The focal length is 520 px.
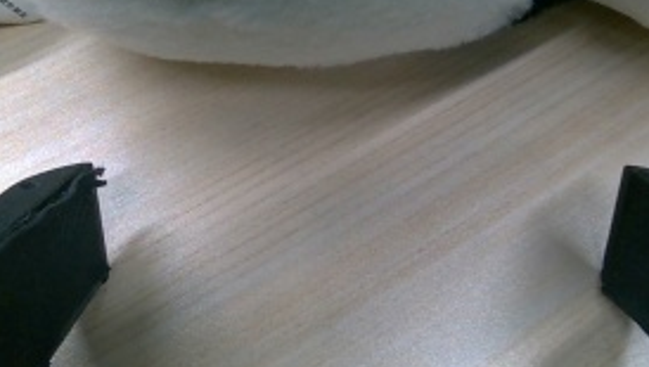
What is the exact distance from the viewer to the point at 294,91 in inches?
4.48

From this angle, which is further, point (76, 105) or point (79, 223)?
point (76, 105)

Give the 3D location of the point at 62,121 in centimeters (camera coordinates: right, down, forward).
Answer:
(-5.7, -1.3, 10.9)

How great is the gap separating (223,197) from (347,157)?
27 mm

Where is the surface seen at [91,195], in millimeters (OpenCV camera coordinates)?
(-37, 2, 81)

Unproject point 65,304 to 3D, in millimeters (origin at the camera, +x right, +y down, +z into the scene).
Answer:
(-37, 17, 73)

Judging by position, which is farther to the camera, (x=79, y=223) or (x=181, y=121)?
(x=181, y=121)

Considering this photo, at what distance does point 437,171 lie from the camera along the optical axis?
10.7 centimetres

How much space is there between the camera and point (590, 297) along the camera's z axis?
0.098 meters

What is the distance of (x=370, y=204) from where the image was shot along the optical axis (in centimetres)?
10.4

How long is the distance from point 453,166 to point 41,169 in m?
0.086

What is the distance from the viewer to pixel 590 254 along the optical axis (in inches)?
3.99

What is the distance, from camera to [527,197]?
106 millimetres

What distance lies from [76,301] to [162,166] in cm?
3.6

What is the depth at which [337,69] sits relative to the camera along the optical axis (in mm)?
116

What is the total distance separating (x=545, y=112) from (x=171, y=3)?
8.4 cm

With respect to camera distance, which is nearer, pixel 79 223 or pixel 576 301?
pixel 79 223

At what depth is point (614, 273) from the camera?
0.089 meters

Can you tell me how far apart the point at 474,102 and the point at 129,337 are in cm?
8.5

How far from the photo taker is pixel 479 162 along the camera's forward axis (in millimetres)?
108

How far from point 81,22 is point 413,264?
72 millimetres
